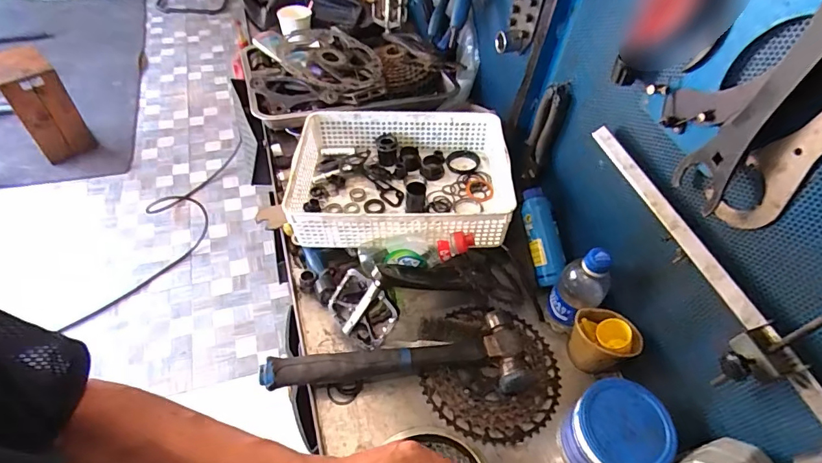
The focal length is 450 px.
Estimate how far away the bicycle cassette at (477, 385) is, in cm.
62.2
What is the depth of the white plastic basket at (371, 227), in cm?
73.3
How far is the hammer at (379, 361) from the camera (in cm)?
59.6
